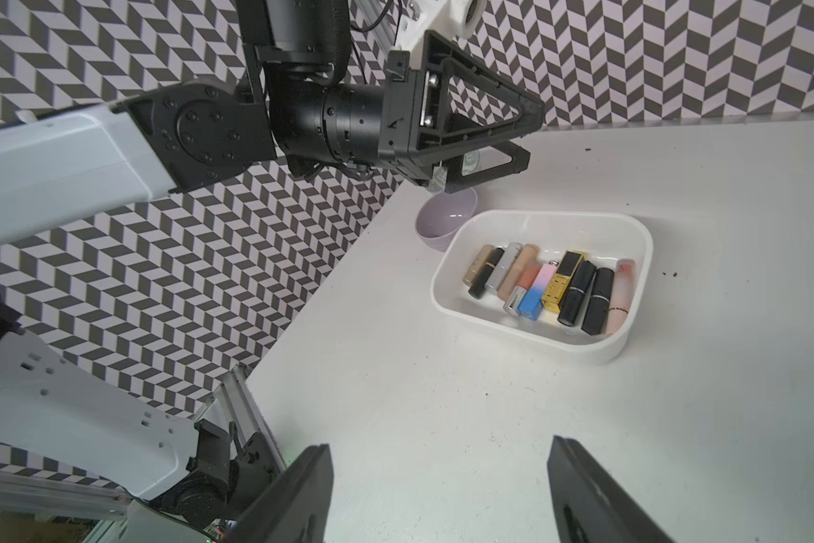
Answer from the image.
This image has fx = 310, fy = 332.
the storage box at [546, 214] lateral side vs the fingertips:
Right.
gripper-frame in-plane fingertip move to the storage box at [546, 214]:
Right 155 millimetres, down 29 millimetres.
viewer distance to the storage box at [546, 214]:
397 millimetres.
